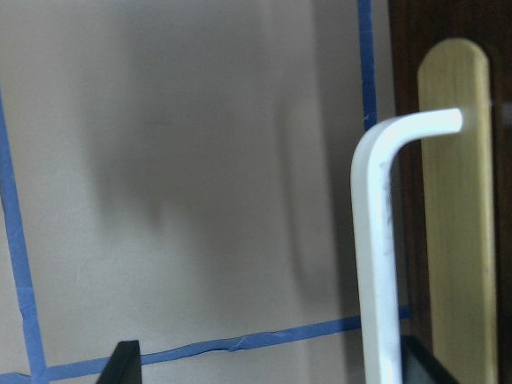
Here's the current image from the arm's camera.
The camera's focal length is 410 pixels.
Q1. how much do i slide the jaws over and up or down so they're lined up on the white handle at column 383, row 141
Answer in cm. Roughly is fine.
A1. right by 4 centimeters and up by 8 centimeters

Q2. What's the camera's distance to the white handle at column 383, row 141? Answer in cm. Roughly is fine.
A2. about 14 centimeters

